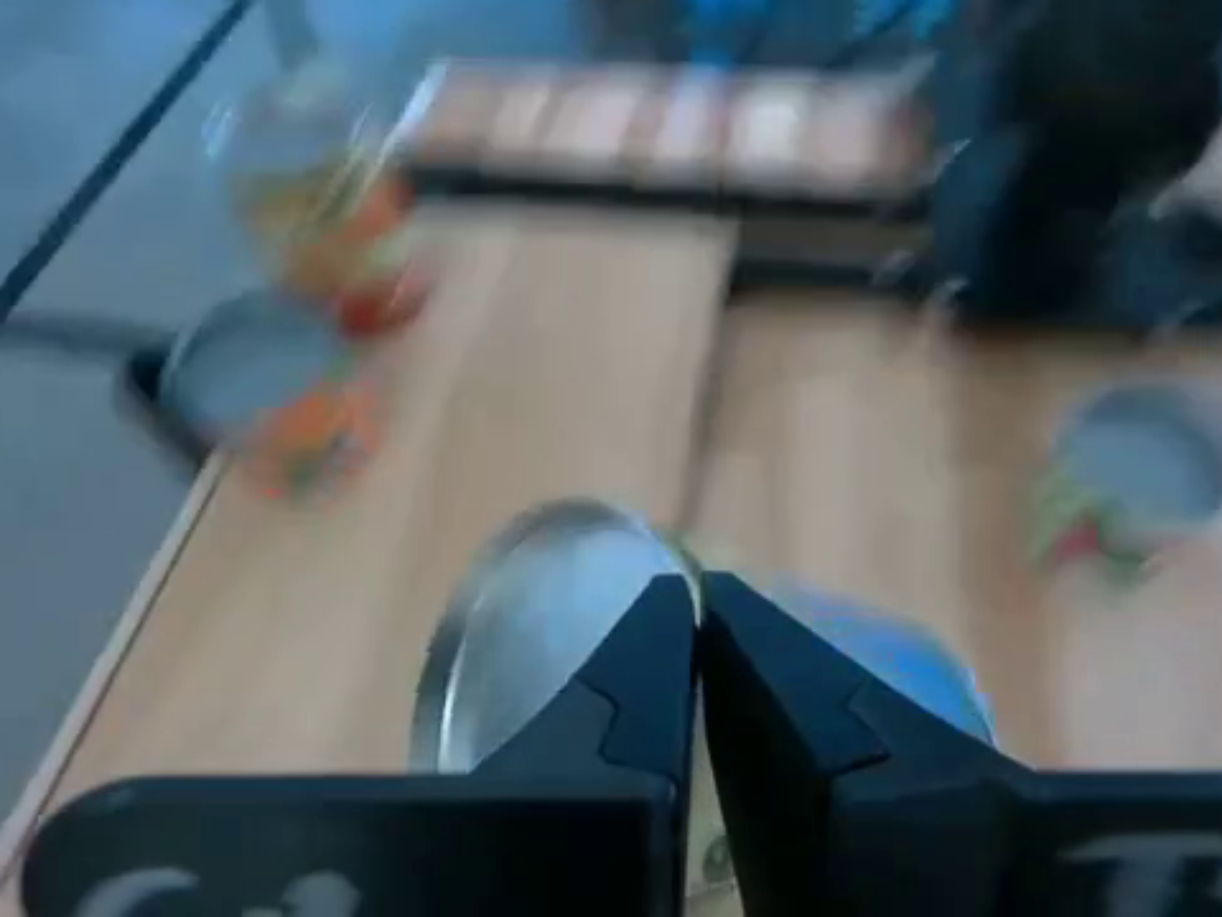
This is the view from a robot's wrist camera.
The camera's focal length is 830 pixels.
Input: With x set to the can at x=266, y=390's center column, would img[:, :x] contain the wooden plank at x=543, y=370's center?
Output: no
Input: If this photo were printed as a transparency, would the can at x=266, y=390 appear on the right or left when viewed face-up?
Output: left
